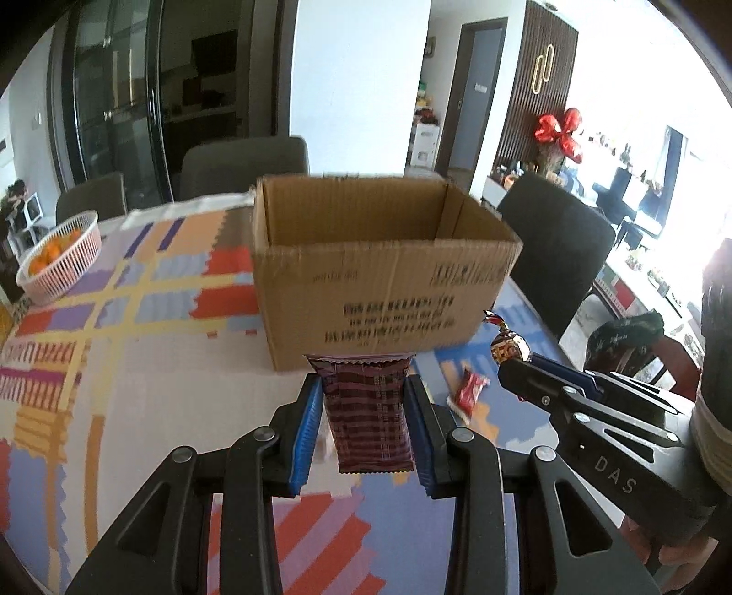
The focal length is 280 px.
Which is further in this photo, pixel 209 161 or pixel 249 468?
pixel 209 161

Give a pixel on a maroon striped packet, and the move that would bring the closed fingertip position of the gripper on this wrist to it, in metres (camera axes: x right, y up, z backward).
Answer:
(368, 417), offset (0.003, -0.013, 0.010)

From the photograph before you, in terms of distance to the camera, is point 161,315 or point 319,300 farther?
point 161,315

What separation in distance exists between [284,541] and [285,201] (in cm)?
33.5

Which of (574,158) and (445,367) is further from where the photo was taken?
(574,158)

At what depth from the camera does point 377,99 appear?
3.481 ft

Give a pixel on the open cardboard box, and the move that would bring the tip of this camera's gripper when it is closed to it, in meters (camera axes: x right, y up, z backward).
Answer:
(380, 279), offset (0.014, 0.059, -0.082)

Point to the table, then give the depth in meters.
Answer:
(137,375), 0.247 meters

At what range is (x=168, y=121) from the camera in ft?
6.917

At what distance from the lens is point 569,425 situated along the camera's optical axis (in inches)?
3.28

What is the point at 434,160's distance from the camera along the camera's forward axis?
127.45 inches

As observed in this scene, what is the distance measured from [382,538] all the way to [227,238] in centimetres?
49.3

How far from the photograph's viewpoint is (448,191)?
322mm

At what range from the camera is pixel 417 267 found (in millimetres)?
212

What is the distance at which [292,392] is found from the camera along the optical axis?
0.882ft

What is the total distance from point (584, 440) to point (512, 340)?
0.078 metres

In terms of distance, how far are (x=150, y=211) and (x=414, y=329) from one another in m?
0.692

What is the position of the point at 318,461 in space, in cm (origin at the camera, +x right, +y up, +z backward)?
(-3.9, -13.4, -22.3)

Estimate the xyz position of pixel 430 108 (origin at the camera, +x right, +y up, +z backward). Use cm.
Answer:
(91.5, 272.6, -297.8)

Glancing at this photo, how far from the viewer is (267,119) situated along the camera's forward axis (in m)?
1.154
